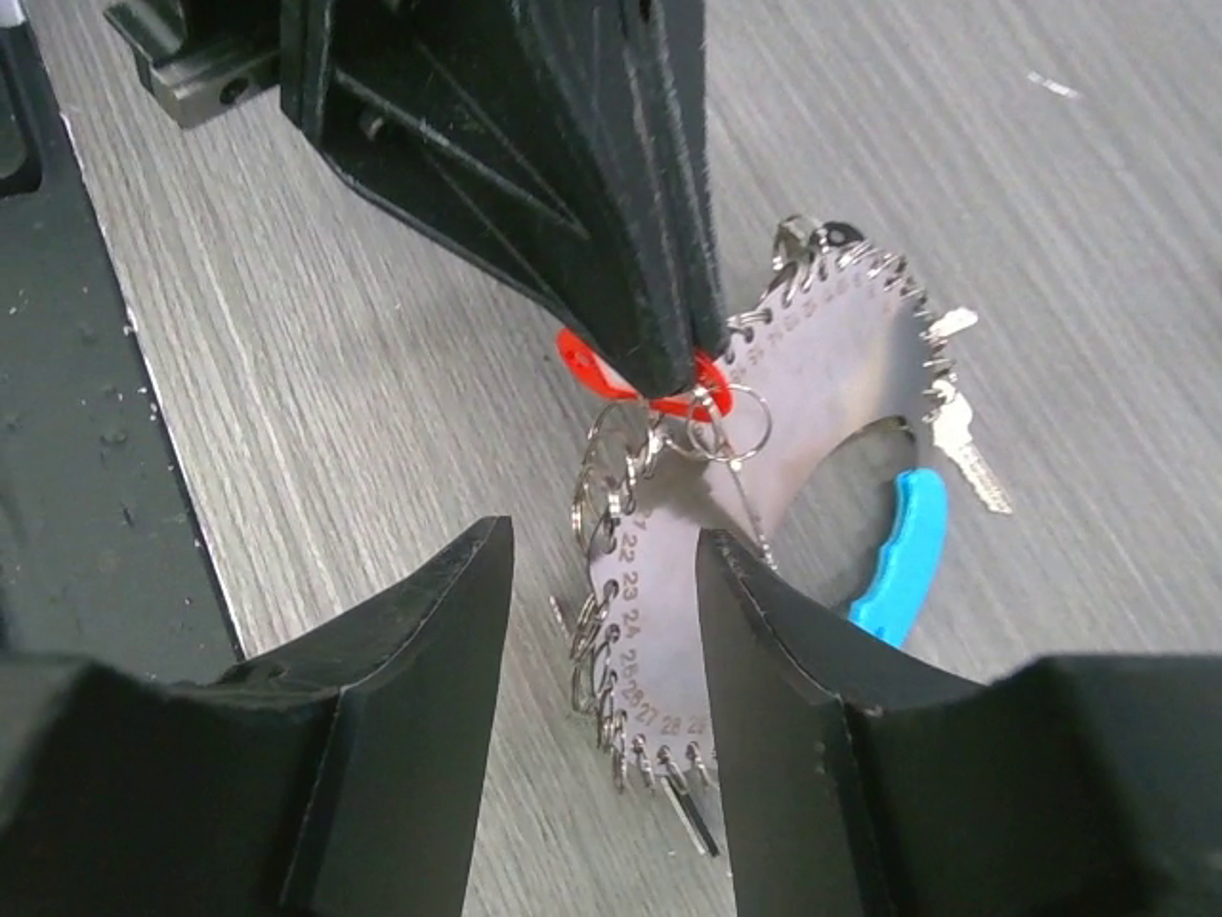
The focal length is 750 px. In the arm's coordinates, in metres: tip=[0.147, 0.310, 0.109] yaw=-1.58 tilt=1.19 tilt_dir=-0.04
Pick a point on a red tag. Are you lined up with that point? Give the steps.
Red tag: pixel (587, 377)
Spot straight below the gripper: (596, 555)
Offset right in the picture ≈ -0.002 m
Offset up in the picture ≈ 0.044 m
Picture right, in the arm's axes = (cos(yaw), sin(yaw)) = (cos(-1.58), sin(-1.58)) = (-0.009, -1.000)
Picture up, in the arm's axes = (-sin(yaw), cos(yaw)) = (1.000, -0.009)
Move = offset right × picture right + offset up × picture up = -0.002 × (-0.009, -1.000) + 0.044 × (1.000, -0.009) = (0.044, 0.002) m
Goal = tip + move = (0.147, 0.310) + (0.044, 0.002) = (0.191, 0.312) m
Distance to move = √(0.044² + 0.002²) = 0.044 m
Lined up (within 0.02 m)? 0.044 ≥ 0.02, so no
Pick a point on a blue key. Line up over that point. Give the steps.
Blue key: pixel (884, 612)
Spot straight below the gripper: (596, 555)
Offset right in the picture ≈ 0.096 m
Offset up in the picture ≈ -0.002 m
Picture right, in the arm's axes = (cos(yaw), sin(yaw)) = (cos(-1.58), sin(-1.58)) = (-0.009, -1.000)
Picture up, in the arm's axes = (-sin(yaw), cos(yaw)) = (1.000, -0.009)
Move = offset right × picture right + offset up × picture up = 0.096 × (-0.009, -1.000) + (-0.002) × (1.000, -0.009) = (-0.003, -0.096) m
Goal = tip + move = (0.147, 0.310) + (-0.003, -0.096) = (0.144, 0.214) m
Distance to move = √((-0.003)² + (-0.096)²) = 0.096 m
Lined up before the move (within 0.02 m)? 0.096 ≥ 0.02, so no
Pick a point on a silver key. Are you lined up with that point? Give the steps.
Silver key: pixel (951, 419)
Spot straight below the gripper: (596, 555)
Offset right in the picture ≈ 0.133 m
Offset up in the picture ≈ 0.068 m
Picture right, in the arm's axes = (cos(yaw), sin(yaw)) = (cos(-1.58), sin(-1.58)) = (-0.009, -1.000)
Picture up, in the arm's axes = (-sin(yaw), cos(yaw)) = (1.000, -0.009)
Move = offset right × picture right + offset up × picture up = 0.133 × (-0.009, -1.000) + 0.068 × (1.000, -0.009) = (0.067, -0.134) m
Goal = tip + move = (0.147, 0.310) + (0.067, -0.134) = (0.214, 0.176) m
Distance to move = √(0.067² + (-0.134)²) = 0.150 m
Lined up (within 0.02 m)? 0.150 ≥ 0.02, so no
